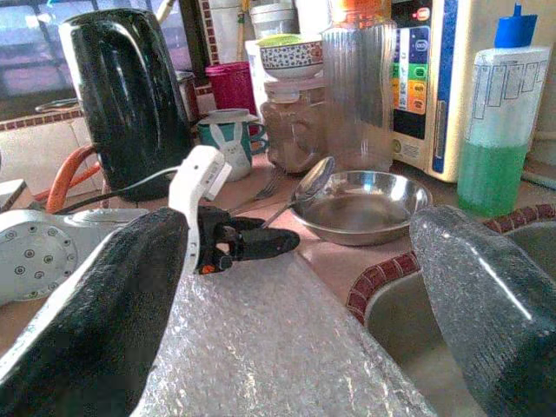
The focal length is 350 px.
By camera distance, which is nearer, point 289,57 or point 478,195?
point 478,195

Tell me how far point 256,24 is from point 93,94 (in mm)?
480

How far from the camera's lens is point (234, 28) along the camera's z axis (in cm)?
88.6

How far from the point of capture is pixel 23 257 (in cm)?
23.3

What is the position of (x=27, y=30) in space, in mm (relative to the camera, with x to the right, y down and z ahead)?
(-602, -414, 835)

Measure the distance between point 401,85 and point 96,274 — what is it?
0.470 m

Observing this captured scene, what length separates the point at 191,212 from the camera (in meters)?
0.299

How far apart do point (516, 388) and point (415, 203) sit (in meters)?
0.354

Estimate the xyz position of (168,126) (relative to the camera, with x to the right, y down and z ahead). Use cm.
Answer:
(-15.9, -11.2, 50.5)

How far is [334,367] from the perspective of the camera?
224 millimetres

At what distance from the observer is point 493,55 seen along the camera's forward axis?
328 mm

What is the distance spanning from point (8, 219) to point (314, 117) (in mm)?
389

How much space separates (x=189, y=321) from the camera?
28.4 centimetres

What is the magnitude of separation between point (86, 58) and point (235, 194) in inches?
10.73

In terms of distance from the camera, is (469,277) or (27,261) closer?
(469,277)

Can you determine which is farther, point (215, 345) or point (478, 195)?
point (478, 195)

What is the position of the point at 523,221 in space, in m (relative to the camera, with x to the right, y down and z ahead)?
(0.273, 0.021, 0.385)

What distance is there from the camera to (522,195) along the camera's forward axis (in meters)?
0.420

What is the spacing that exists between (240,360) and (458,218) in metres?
0.201

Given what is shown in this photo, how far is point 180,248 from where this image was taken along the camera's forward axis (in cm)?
9.4

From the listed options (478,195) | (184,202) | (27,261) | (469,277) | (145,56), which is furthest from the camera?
(145,56)

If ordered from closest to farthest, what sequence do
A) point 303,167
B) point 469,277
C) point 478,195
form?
point 469,277 → point 478,195 → point 303,167

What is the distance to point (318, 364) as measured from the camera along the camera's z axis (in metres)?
0.228
